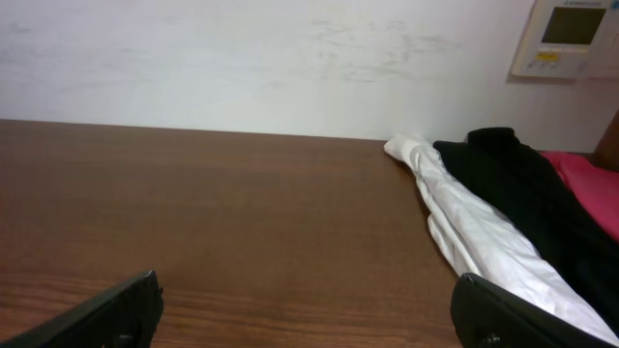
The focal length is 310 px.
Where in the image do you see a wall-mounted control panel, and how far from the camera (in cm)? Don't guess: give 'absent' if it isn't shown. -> (567, 36), 51.5 centimetres
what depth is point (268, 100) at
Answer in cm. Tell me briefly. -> About 60.1 centimetres.
